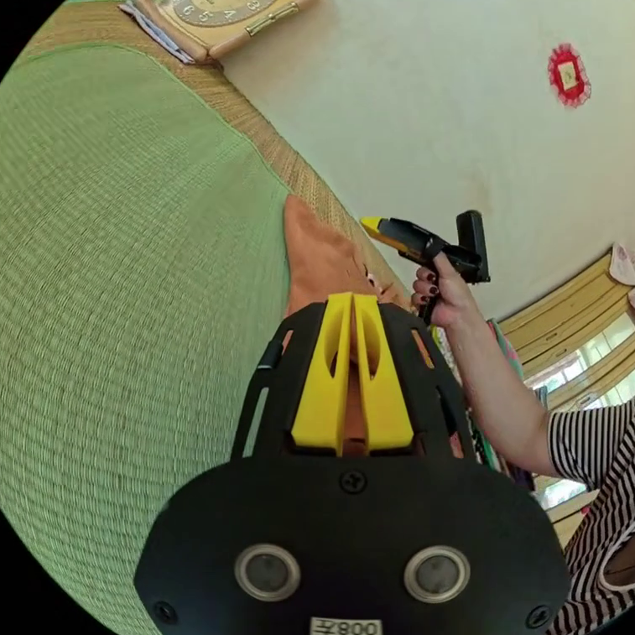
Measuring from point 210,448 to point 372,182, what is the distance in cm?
78.5

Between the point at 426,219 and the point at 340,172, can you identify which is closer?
the point at 340,172

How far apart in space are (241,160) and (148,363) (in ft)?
1.224

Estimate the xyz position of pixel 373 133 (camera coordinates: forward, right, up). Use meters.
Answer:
(0.546, 0.146, 0.533)

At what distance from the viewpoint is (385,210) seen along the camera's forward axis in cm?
75.7

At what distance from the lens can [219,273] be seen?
0.767ft

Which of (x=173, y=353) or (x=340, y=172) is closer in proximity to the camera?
(x=173, y=353)

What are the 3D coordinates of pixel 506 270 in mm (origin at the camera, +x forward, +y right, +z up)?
(1072, 1091, 266)

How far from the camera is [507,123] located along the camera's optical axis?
459mm

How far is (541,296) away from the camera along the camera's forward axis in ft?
4.470

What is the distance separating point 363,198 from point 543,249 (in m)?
1.209

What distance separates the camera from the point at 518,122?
0.444 metres

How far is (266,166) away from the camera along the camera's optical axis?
42.1cm

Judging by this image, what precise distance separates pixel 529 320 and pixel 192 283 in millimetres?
2127

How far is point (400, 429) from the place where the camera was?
0.209ft

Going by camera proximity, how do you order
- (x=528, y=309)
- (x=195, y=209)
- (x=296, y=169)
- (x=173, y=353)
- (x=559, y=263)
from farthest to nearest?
(x=528, y=309) > (x=559, y=263) > (x=296, y=169) > (x=195, y=209) > (x=173, y=353)

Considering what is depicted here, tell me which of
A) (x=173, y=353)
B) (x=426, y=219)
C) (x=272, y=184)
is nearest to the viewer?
(x=173, y=353)

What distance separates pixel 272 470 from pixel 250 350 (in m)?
0.180

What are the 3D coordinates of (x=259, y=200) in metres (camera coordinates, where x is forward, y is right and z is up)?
(0.357, -0.100, 0.190)

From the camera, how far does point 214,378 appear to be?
181mm

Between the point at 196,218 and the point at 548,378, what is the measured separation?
2093 mm

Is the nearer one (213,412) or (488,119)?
(213,412)

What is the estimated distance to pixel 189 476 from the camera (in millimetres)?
126
